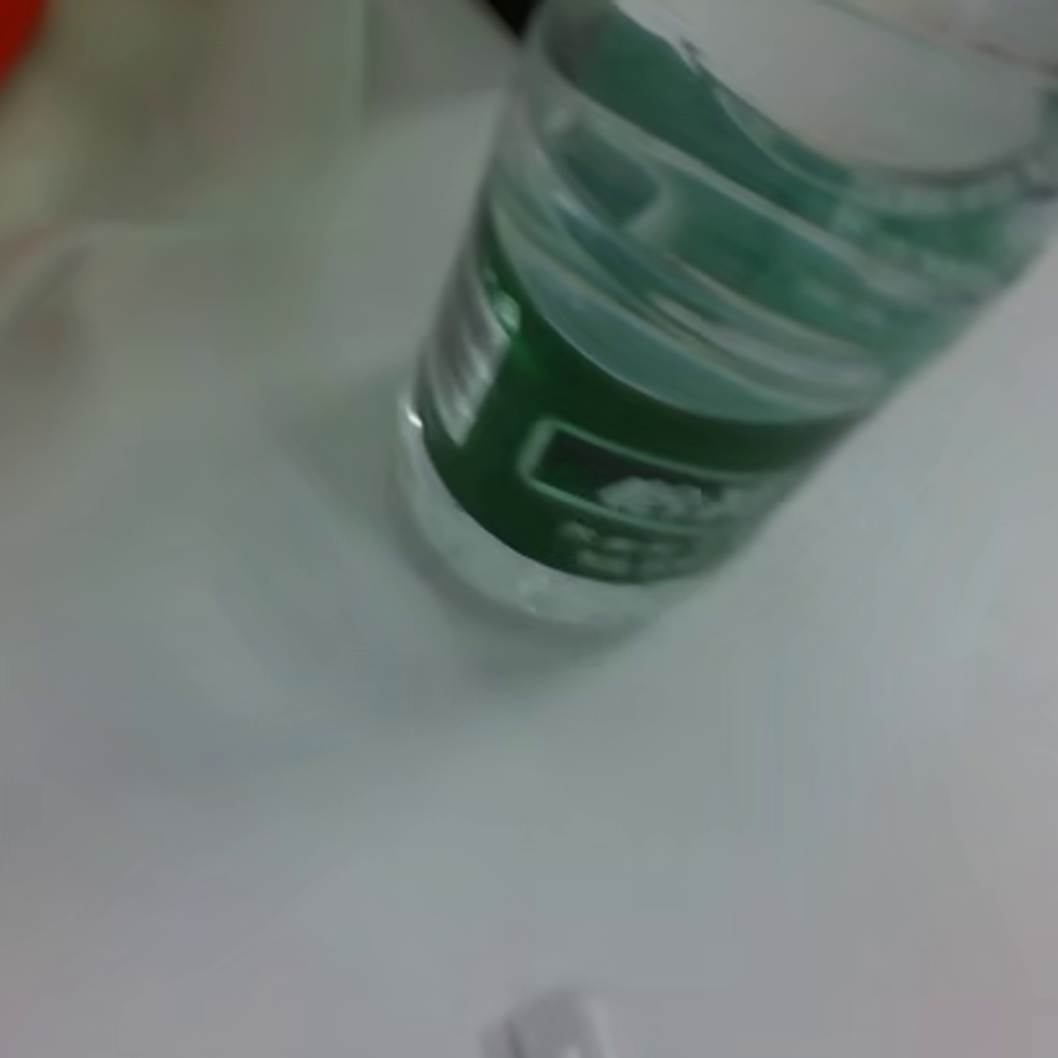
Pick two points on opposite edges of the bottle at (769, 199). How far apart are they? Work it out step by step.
True size ~ 5.6 cm
Edges: (506, 112), (1014, 280)
Apparent size = sqrt((1014 - 506)**2 + (280 - 112)**2) = 535 px
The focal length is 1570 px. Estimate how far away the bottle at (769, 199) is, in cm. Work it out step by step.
Depth = focal length * true size / apparent size = 1570 * 5.6 / 535 = 16.4 cm
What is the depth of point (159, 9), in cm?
28.3
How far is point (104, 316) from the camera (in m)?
0.267
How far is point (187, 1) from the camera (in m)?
0.280
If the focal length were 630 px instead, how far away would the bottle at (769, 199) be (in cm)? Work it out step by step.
Depth = focal length * true size / apparent size = 630 * 5.6 / 535 = 6.6 cm
